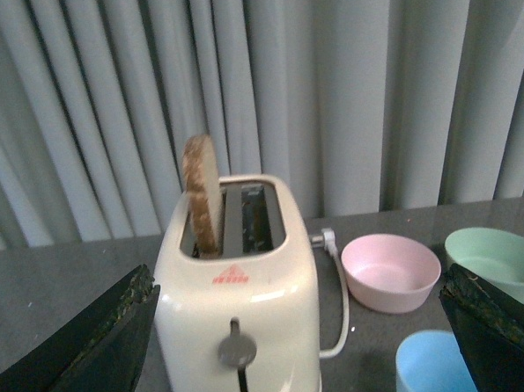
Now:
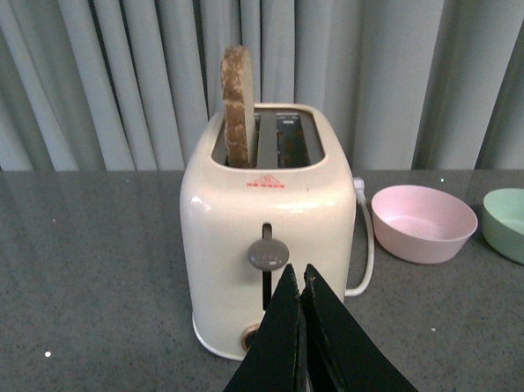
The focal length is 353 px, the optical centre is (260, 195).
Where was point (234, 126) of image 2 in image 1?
[199, 215]
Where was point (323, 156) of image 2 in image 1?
[284, 236]
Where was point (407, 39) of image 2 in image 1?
[358, 97]
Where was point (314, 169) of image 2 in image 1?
[276, 254]
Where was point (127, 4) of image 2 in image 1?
[92, 87]
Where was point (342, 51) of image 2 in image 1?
[300, 110]
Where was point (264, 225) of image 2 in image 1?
[232, 321]
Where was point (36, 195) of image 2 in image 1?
[11, 276]
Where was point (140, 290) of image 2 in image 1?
hidden
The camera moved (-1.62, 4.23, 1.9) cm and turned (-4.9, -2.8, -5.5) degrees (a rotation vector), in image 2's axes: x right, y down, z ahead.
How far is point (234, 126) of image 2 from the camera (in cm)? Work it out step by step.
Same point in image 1: (199, 215)
Lens distortion: small
With the camera's turn undone = (199, 215) rotated by (4.9, 2.8, 5.5) degrees = (216, 180)
Shift in y = 180 - 126 = 54 px
Pixels from centre = 180 - 195 = -15 px
Depth = (focal length × move down - pixels from centre × move ahead) / shift = (353 × 4.23 - (-15) × 1.9) / 54 = (1493.19 - (-28.5)) / 54 = 1521.69 / 54 = 28.2 cm
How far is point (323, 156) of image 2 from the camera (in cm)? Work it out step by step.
Same point in image 1: (284, 236)
Lens distortion: small
With the camera's turn undone = (284, 236) rotated by (4.9, 2.8, 5.5) degrees = (299, 209)
Shift in y = 209 - 156 = 53 px
Pixels from centre = 209 - 195 = 14 px
Depth = (focal length × move down - pixels from centre × move ahead) / shift = (353 × 4.23 - 14 × 1.9) / 53 = (1493.19 - 26.6) / 53 = 1466.59 / 53 = 27.7 cm
